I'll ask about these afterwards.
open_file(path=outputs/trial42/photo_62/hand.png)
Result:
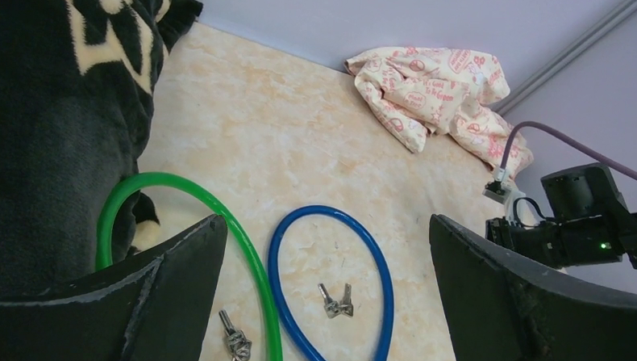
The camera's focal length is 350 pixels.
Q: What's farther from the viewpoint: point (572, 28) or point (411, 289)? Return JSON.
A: {"answer": "point (572, 28)"}
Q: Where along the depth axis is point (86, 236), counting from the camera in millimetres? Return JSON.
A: {"answer_mm": 202}
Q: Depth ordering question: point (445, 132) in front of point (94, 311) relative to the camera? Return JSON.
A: {"answer": false}
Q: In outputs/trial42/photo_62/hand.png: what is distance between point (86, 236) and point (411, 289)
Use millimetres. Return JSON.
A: {"answer_mm": 406}
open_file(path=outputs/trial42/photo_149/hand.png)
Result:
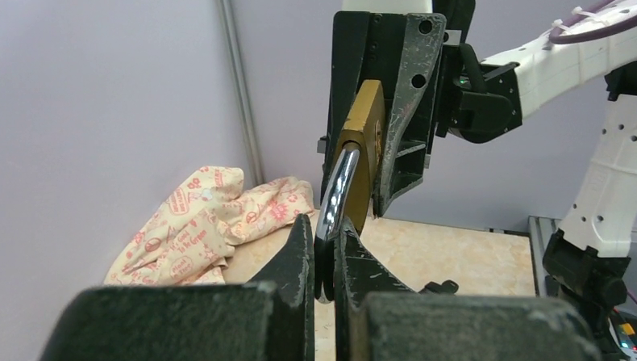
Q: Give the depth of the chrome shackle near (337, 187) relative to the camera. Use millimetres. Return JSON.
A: {"answer_mm": 127}
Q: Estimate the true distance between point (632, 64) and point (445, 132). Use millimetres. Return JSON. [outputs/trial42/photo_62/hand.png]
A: {"answer_mm": 448}
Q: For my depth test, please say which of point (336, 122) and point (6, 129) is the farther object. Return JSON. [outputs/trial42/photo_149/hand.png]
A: {"answer": "point (6, 129)"}
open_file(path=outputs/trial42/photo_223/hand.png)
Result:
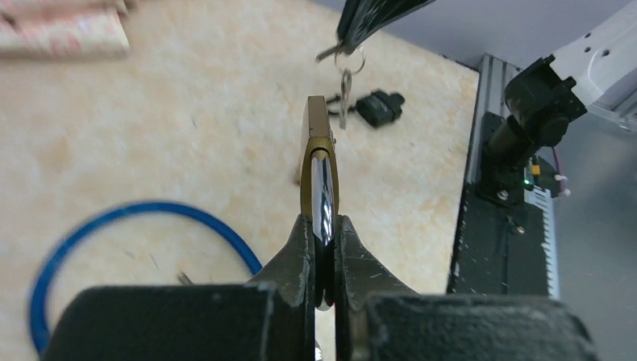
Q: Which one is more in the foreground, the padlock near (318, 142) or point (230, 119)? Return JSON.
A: {"answer": "padlock near (318, 142)"}
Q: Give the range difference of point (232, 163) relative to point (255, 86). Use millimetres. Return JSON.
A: {"answer_mm": -94}
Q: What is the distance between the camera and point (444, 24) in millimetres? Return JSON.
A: {"answer_mm": 719}
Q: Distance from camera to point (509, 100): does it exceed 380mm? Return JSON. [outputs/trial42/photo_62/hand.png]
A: {"answer": true}
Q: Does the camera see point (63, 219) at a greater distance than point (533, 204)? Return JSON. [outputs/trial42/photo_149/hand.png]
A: {"answer": false}
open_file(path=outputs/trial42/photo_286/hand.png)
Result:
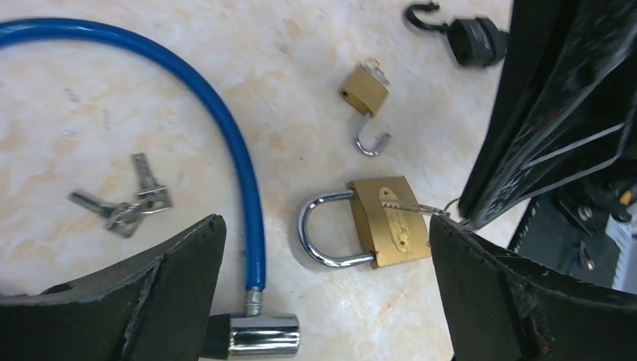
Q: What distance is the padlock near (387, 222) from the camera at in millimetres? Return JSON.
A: {"answer_mm": 255}
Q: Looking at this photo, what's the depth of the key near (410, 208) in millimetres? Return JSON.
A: {"answer_mm": 266}
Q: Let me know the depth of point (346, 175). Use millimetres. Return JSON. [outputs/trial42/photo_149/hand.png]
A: {"answer_mm": 129}
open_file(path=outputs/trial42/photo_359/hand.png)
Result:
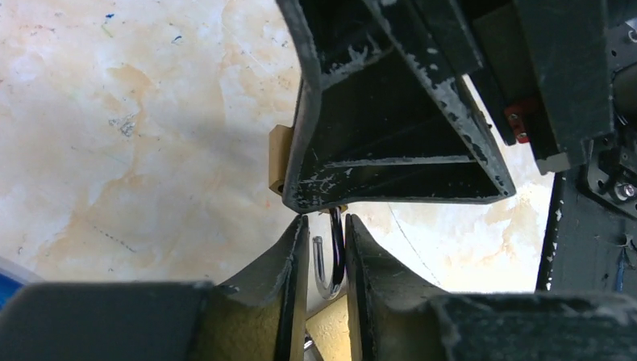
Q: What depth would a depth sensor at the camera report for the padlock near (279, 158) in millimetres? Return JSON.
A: {"answer_mm": 145}
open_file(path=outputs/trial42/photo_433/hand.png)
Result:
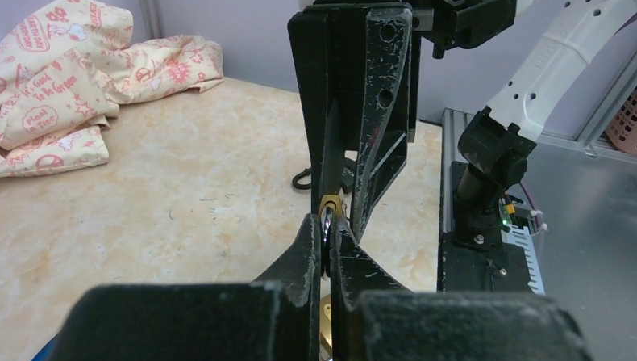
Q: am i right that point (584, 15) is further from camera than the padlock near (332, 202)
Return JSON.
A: {"answer": true}
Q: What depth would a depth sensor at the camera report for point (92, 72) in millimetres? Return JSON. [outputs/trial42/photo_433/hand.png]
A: {"answer_mm": 578}
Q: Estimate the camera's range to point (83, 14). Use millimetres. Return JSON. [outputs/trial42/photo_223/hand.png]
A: {"answer_mm": 485}
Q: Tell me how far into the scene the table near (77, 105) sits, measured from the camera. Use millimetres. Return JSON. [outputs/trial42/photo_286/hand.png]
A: {"answer_mm": 216}
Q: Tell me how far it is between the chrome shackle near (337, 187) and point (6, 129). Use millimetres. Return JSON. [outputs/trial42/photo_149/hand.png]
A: {"answer_mm": 607}
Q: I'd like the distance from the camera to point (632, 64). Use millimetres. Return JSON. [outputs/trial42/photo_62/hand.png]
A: {"answer_mm": 746}
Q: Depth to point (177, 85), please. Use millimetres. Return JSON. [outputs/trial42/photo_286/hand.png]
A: {"answer_mm": 245}
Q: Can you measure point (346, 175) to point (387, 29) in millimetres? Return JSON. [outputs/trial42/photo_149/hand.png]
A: {"answer_mm": 123}
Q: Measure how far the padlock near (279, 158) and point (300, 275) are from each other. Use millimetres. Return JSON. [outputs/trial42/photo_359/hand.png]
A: {"answer_mm": 48}
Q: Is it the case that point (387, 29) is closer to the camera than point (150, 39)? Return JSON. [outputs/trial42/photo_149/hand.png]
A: {"answer": true}
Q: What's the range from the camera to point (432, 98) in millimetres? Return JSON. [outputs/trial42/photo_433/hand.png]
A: {"answer_mm": 786}
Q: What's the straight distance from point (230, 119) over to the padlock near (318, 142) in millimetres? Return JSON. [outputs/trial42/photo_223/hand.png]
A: {"answer_mm": 357}
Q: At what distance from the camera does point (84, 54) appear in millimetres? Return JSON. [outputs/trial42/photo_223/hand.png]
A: {"answer_mm": 469}
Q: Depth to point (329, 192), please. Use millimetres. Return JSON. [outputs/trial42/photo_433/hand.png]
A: {"answer_mm": 202}
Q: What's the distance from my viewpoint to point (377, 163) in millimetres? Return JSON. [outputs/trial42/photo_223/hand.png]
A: {"answer_mm": 476}
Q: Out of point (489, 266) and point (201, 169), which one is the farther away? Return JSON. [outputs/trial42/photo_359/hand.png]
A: {"answer": "point (489, 266)"}
